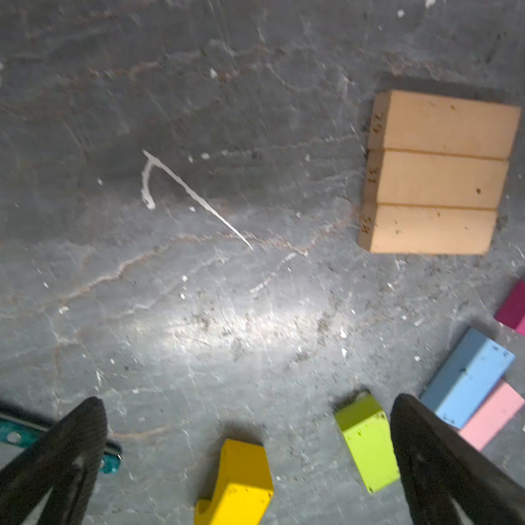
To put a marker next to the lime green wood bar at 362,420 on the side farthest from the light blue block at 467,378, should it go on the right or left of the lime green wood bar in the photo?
left
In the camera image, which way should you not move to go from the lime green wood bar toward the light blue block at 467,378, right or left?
left
